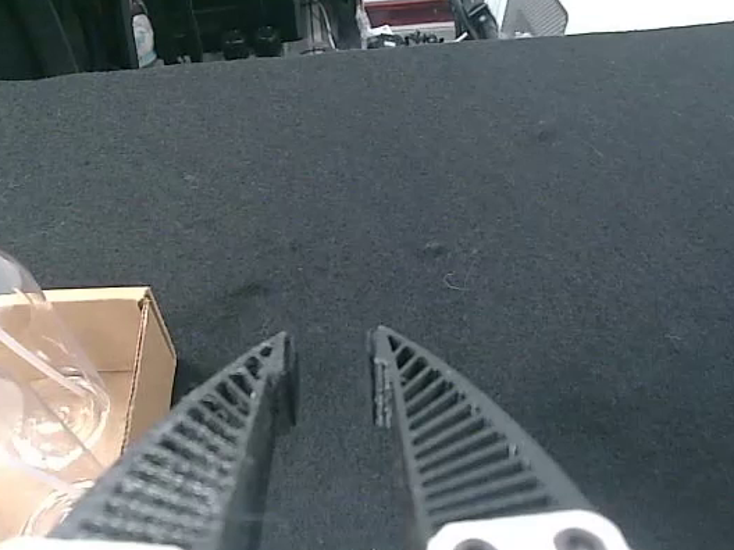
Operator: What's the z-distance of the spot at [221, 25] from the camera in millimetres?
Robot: 1097 mm
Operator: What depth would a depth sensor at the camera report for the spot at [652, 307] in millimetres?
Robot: 268 mm
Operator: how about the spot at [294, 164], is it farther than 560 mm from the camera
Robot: No
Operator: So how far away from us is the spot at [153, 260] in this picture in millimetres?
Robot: 283 mm
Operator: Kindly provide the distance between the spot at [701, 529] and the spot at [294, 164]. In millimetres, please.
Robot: 229 mm
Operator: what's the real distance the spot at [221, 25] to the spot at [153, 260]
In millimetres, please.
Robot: 938 mm
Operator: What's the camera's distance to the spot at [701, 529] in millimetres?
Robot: 220 mm
